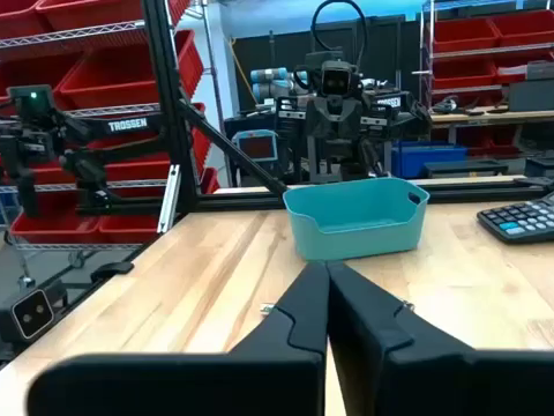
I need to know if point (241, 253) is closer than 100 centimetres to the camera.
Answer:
yep
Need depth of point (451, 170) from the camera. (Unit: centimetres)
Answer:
189.3 centimetres
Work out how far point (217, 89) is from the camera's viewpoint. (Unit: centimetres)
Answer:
186.6 centimetres
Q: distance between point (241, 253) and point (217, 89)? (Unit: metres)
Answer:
1.454 metres
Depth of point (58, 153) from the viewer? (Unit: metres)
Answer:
0.825 metres
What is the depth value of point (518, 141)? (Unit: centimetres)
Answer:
226.4 centimetres
